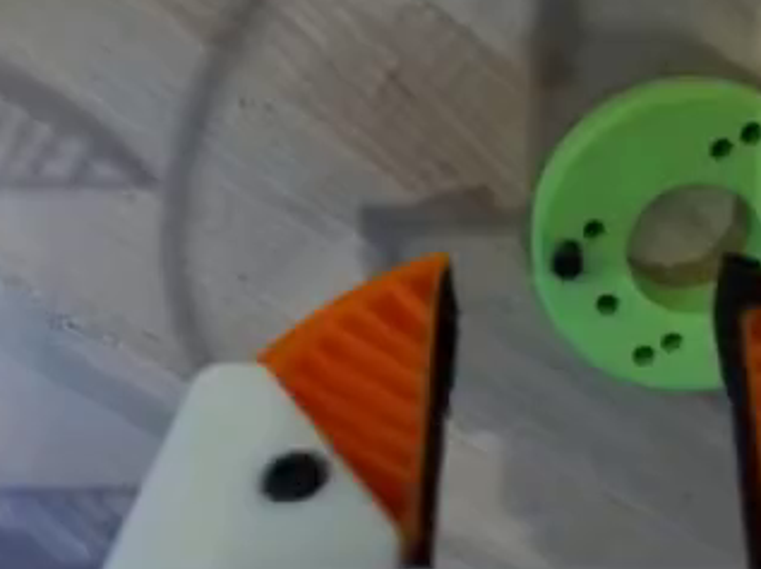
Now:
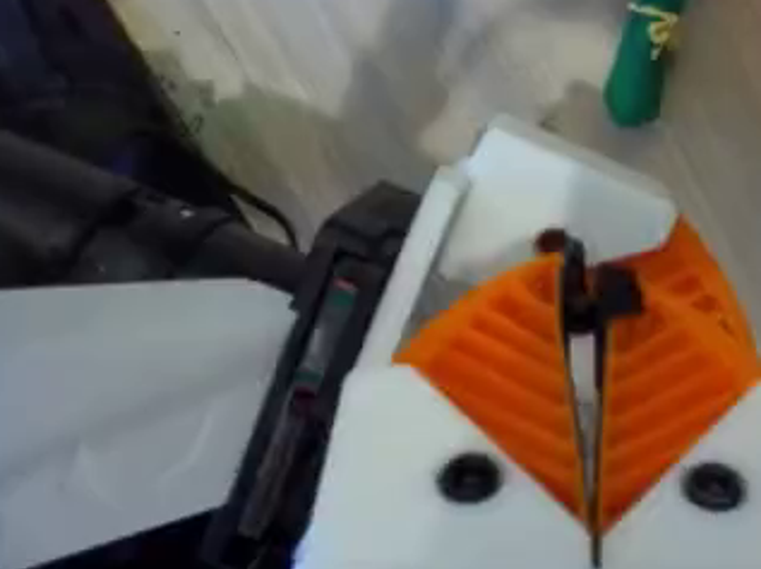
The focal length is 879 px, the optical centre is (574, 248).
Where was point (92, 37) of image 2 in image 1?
out of view
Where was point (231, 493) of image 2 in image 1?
out of view
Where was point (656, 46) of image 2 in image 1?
out of view
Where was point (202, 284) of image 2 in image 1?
out of view
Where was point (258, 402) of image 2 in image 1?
out of view
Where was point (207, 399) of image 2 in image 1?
out of view
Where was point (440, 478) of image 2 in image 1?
on the gripper
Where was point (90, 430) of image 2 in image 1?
out of view
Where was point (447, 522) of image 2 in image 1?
on the gripper
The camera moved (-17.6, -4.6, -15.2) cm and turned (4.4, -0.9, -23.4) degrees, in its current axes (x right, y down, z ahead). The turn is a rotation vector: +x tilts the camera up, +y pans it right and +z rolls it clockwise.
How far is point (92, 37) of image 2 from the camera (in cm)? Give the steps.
Same point in image 1: out of view, so can't triangulate
Depth ≈ 39.0 cm
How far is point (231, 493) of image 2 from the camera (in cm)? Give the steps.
Same point in image 1: out of view, so can't triangulate
Depth ≈ 22.0 cm
